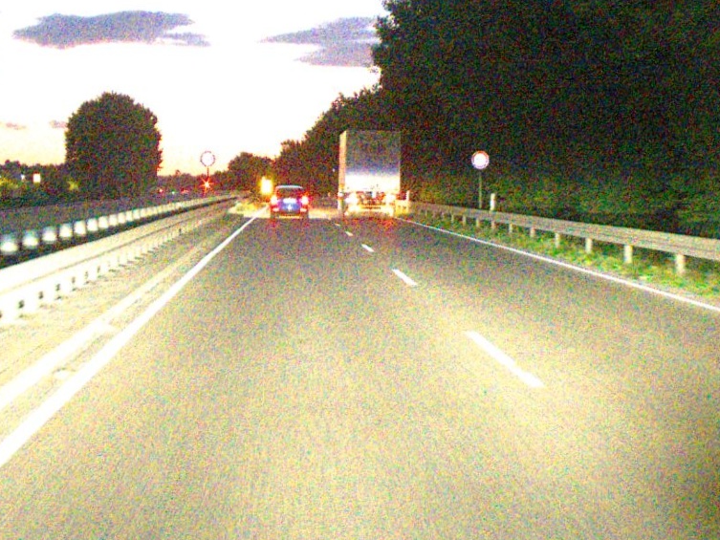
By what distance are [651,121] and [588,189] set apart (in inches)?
118

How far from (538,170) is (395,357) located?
43628 millimetres

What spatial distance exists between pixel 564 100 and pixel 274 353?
31070mm

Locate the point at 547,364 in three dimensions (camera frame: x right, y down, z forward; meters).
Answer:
(1.64, 0.79, 13.68)

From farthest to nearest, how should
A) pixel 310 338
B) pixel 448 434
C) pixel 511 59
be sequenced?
pixel 511 59, pixel 310 338, pixel 448 434

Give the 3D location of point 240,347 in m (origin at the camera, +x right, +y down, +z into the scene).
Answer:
(-1.15, 0.71, 14.86)

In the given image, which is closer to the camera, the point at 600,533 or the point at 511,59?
the point at 600,533

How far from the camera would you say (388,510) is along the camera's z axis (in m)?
7.54

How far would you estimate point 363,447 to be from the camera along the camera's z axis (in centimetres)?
922

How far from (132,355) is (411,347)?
2752 mm

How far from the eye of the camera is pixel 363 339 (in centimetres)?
1587

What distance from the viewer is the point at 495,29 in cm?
4478

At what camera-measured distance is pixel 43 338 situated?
14.2 m

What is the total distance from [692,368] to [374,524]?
6936 millimetres

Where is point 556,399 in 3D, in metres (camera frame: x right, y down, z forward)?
(1.45, 0.90, 11.51)

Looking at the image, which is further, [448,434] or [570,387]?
[570,387]

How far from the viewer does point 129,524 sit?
23.2 ft

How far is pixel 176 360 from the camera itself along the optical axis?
44.9 ft

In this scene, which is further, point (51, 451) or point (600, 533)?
point (51, 451)

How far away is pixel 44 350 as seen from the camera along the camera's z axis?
13.2m

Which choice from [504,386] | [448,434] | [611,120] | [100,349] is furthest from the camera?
[611,120]

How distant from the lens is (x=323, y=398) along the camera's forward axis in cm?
1134

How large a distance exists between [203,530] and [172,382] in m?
5.17
